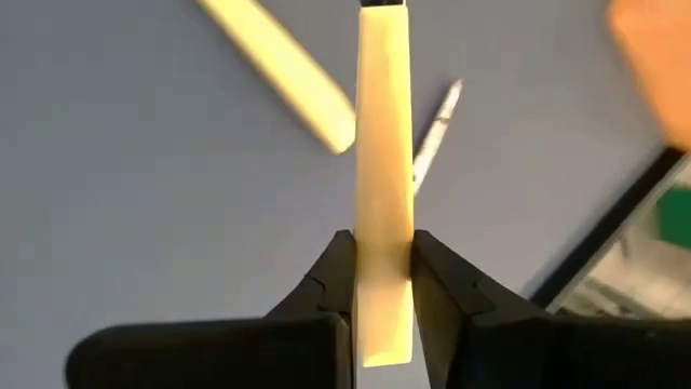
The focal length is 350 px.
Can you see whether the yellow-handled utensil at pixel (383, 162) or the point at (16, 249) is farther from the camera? the point at (16, 249)
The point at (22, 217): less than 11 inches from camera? yes
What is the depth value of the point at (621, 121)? 12.4 inches
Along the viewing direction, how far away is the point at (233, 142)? 6.3 inches
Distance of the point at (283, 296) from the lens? 8.2 inches
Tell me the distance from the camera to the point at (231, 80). 5.9 inches
